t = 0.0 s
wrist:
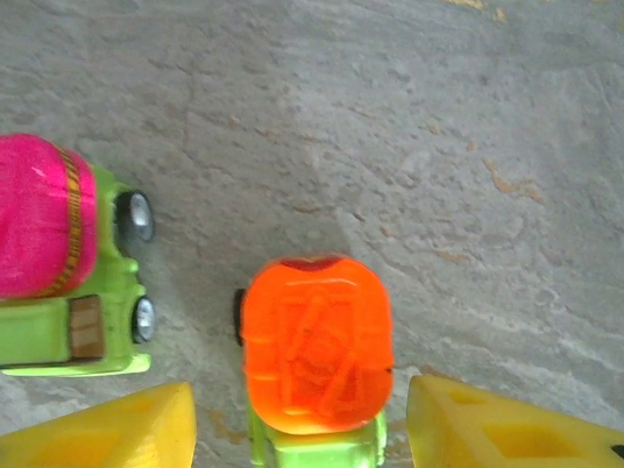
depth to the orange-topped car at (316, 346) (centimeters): 7.2
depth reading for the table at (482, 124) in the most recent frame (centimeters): 10.6
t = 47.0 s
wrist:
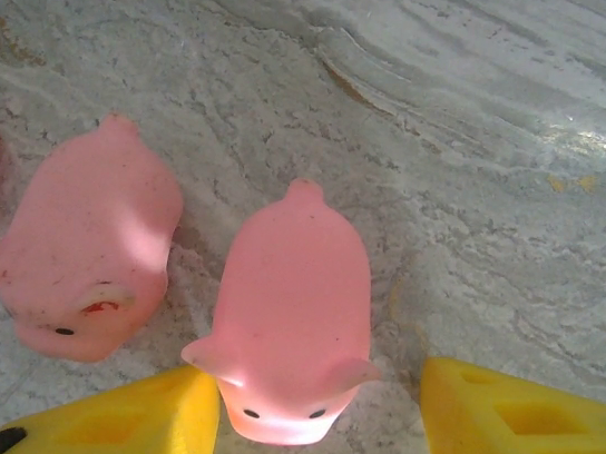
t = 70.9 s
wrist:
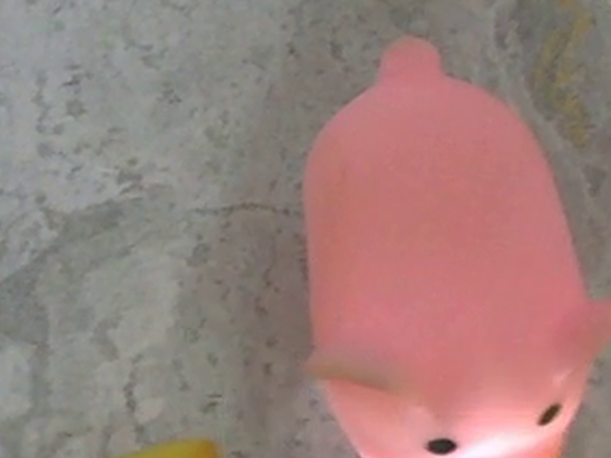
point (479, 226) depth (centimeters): 8.1
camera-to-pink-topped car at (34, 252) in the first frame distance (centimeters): 7.5
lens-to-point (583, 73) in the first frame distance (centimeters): 10.5
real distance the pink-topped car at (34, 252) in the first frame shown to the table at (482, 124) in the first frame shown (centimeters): 9.6
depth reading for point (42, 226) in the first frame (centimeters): 7.5
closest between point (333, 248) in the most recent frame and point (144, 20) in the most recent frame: point (333, 248) in the most recent frame
